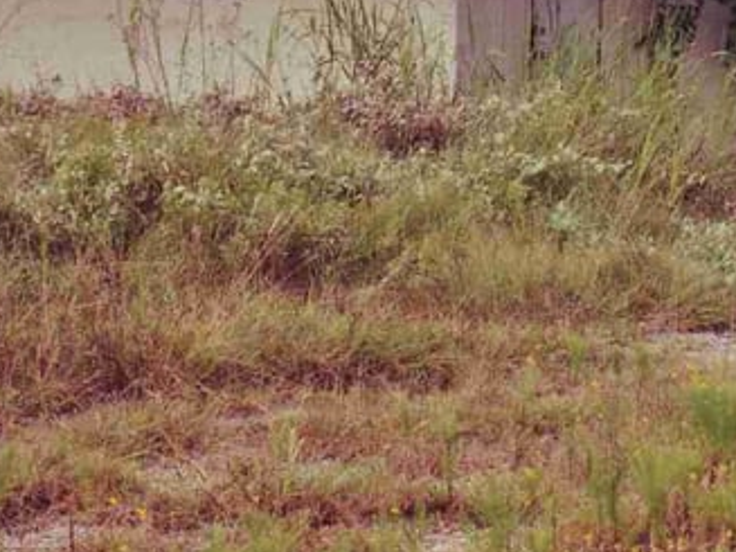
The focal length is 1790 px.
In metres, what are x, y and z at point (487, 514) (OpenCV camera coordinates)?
(0.29, 0.57, 4.29)

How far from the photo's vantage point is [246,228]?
745 centimetres

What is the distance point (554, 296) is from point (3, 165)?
257 centimetres

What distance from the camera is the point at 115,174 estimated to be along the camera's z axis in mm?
7888

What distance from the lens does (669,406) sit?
5454 mm

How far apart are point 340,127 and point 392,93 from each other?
802 millimetres

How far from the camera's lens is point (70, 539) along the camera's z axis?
4.37 metres

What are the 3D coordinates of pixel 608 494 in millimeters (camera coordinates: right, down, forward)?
(568, 517, 4215)

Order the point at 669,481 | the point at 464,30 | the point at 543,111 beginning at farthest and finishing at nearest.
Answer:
the point at 464,30, the point at 543,111, the point at 669,481

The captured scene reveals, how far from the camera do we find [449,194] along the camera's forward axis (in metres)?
8.15

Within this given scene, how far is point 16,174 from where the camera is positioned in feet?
26.3

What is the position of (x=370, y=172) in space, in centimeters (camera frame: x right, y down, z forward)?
(1, -48, 831)

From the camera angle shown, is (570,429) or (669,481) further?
(570,429)

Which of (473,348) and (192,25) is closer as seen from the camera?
(473,348)

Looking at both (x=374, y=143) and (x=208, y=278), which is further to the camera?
(x=374, y=143)

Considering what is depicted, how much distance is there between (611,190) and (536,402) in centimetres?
322

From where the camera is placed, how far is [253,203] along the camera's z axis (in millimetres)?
7659

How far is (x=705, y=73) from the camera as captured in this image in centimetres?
1224

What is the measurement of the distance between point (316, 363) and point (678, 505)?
2054 millimetres

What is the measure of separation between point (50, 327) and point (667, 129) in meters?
4.16

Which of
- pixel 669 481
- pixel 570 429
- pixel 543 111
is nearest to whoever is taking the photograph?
pixel 669 481

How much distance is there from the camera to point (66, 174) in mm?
7740

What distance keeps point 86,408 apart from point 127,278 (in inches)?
44.9
